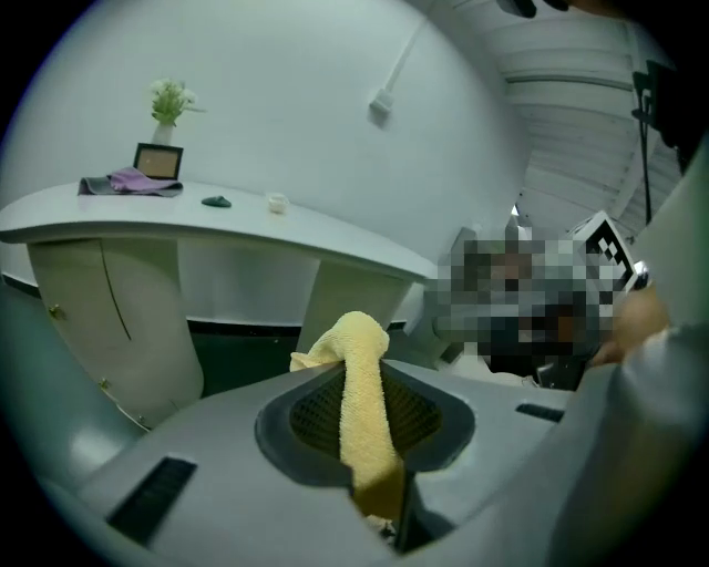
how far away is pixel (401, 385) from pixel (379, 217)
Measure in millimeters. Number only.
852
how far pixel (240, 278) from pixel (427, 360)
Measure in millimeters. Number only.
1412
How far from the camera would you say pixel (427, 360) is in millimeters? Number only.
1240
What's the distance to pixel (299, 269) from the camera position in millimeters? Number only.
798
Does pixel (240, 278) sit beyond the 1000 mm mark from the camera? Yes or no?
no
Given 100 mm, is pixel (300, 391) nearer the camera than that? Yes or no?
yes
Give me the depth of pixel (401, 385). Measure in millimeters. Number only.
84
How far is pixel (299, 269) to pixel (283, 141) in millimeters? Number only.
562
